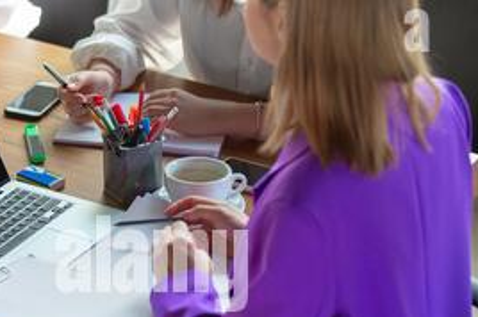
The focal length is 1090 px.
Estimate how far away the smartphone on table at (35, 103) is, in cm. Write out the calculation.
Opposite edges: (11, 118), (56, 85)
True size across the line of sight ≈ 9.2 cm
Size in pixels = √((56 - 11)² + (118 - 85)²) = 56 px
Distance from the camera = focal length × true size / size in pixels = 1090 × 9.2 / 56 = 179.1 cm
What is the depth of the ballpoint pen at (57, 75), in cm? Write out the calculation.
Opposite edges: (43, 62), (67, 88)
True size across the line of sight ≈ 5.6 cm
Size in pixels = √((67 - 43)² + (88 - 62)²) = 35 px
Distance from the camera = focal length × true size / size in pixels = 1090 × 5.6 / 35 = 174.4 cm
